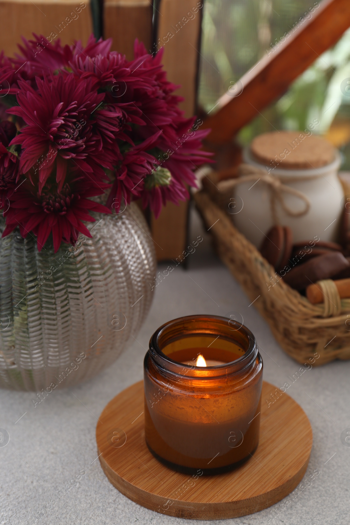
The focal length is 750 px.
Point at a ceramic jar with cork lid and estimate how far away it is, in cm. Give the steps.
Position in the image: (288, 187)
Edges: (231, 214), (340, 163)
Apparent span = sqrt((340 - 231)**2 + (214 - 163)**2) = 120 px
Actual span ~ 9.8 cm
Distance from the camera = focal length * actual span / apparent span = 750 * 9.8 / 120 = 61.3 cm
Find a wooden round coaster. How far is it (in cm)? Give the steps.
Position in the image: (204, 490)
Edges: (100, 460), (307, 461)
Apparent span = sqrt((307 - 100)**2 + (461 - 460)**2) = 207 px
Actual span ~ 12.2 cm
Distance from the camera = focal length * actual span / apparent span = 750 * 12.2 / 207 = 44.2 cm
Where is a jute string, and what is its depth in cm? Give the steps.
Position in the image: (273, 187)
Edges: (222, 180), (309, 200)
Apparent span = sqrt((309 - 222)**2 + (200 - 180)**2) = 89 px
Actual span ~ 7.1 cm
Distance from the camera = focal length * actual span / apparent span = 750 * 7.1 / 89 = 59.8 cm
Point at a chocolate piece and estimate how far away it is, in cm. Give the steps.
Position in the image: (318, 245)
Edges: (293, 244), (341, 247)
Apparent span = sqrt((341 - 293)**2 + (247 - 244)**2) = 48 px
Actual span ~ 3.7 cm
Distance from the camera = focal length * actual span / apparent span = 750 * 3.7 / 48 = 57.8 cm
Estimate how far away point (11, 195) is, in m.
0.43
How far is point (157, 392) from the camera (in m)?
0.43
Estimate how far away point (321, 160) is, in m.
0.60
